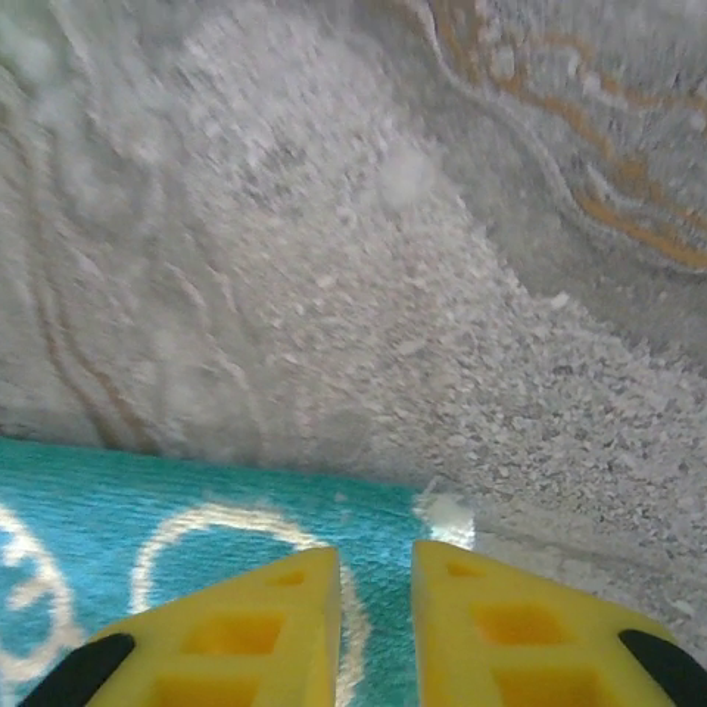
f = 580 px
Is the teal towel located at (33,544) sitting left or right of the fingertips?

Left

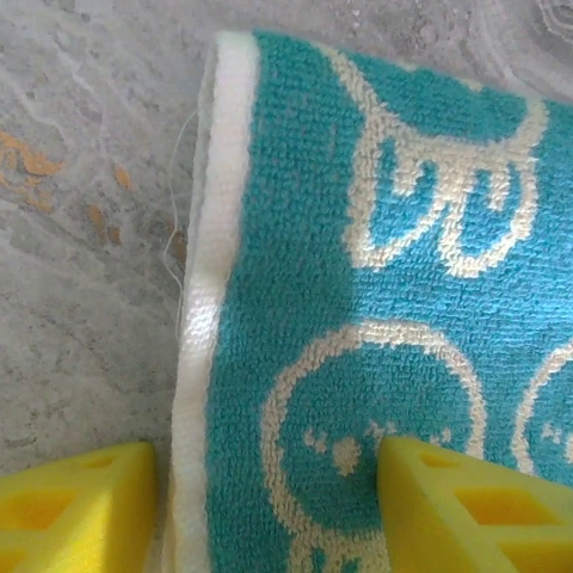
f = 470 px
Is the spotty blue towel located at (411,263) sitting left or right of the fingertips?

Right

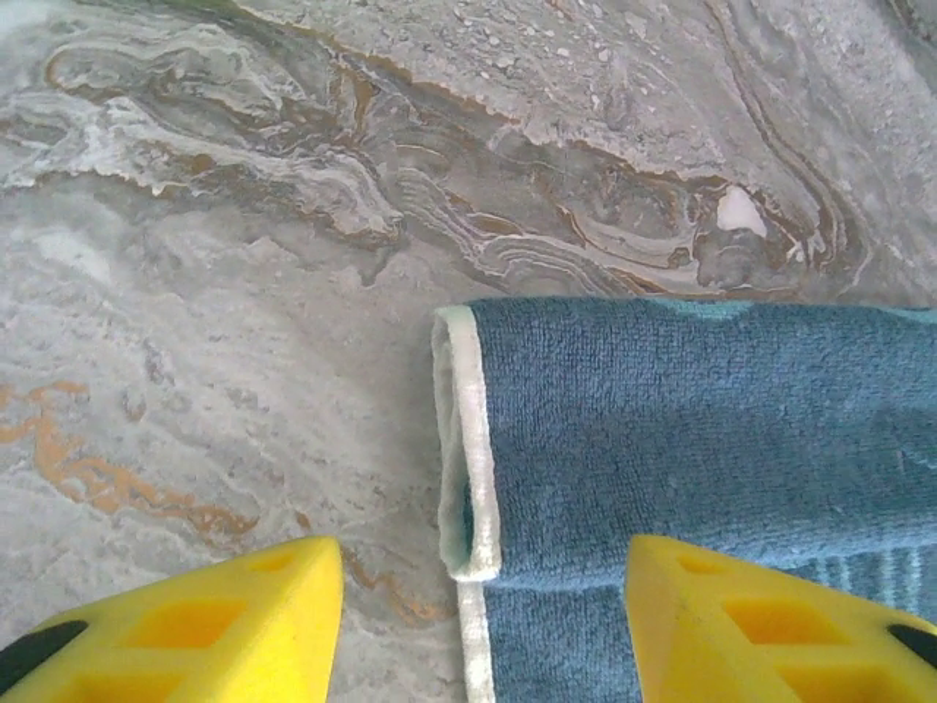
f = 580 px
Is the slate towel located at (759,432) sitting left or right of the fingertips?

Right

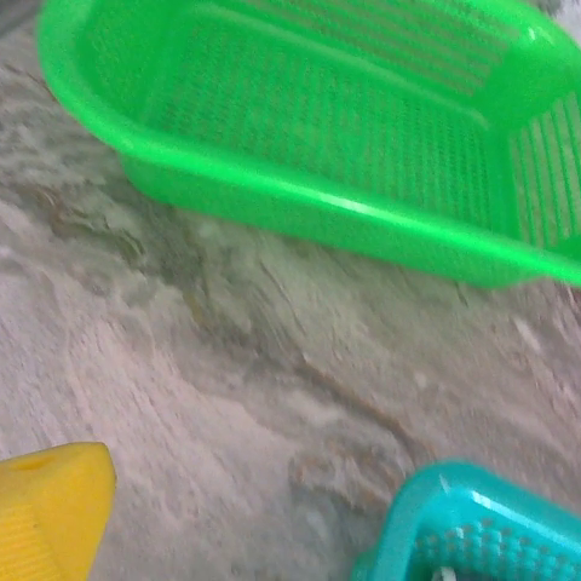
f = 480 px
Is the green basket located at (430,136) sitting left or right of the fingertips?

Right

